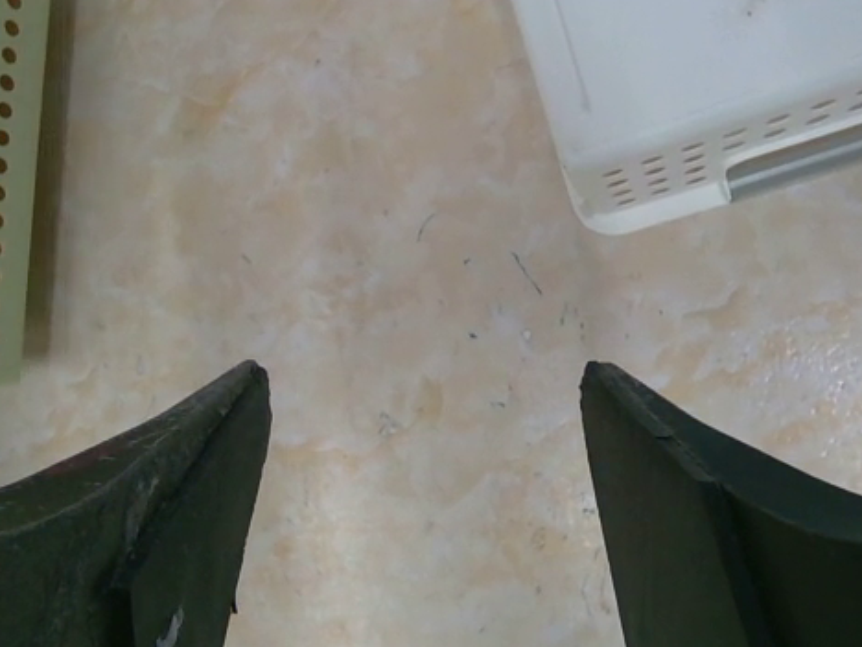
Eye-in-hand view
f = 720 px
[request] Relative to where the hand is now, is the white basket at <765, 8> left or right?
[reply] Right
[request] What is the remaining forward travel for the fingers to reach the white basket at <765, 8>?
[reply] Around 13.3 centimetres
